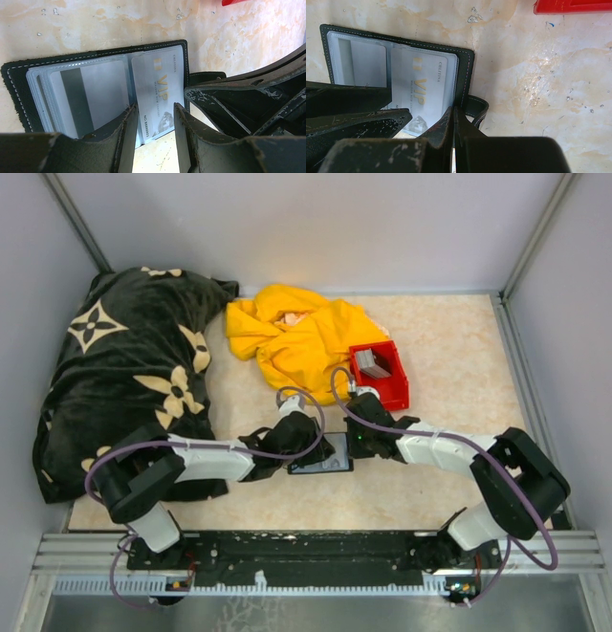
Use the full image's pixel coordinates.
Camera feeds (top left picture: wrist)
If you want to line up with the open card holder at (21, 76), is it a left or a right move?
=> Should be left.
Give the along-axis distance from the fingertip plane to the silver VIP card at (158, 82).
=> Still 2.5 centimetres.
